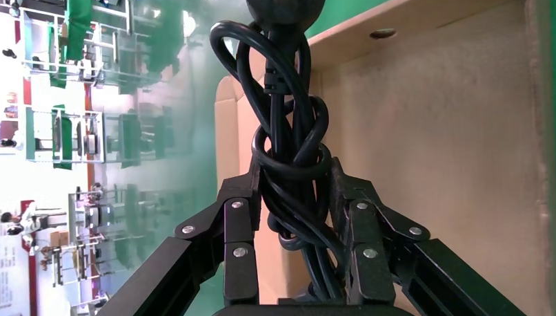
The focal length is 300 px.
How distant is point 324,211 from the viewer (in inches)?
6.09

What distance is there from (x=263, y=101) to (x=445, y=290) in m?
0.107

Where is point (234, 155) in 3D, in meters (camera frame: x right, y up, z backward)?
(-0.069, 0.004, -0.473)

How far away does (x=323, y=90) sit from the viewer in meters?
0.316

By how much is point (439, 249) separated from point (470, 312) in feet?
0.071

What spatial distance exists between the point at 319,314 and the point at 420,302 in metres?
0.053

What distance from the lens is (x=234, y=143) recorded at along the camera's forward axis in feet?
1.557

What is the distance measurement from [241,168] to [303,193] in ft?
1.005

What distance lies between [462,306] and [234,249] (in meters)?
0.071

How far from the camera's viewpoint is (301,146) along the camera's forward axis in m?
0.147

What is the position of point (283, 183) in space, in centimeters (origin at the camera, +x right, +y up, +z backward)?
(0.3, -1.3, -15.0)

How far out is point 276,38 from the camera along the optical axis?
0.432ft

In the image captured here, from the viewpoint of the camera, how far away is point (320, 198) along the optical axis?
0.155 m

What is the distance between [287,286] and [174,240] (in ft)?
0.682

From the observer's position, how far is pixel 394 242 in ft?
0.368

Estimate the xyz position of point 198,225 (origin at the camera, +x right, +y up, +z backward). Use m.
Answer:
(-0.030, -0.025, -0.112)

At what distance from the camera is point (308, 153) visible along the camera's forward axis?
145 mm

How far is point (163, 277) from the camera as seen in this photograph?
0.292 feet
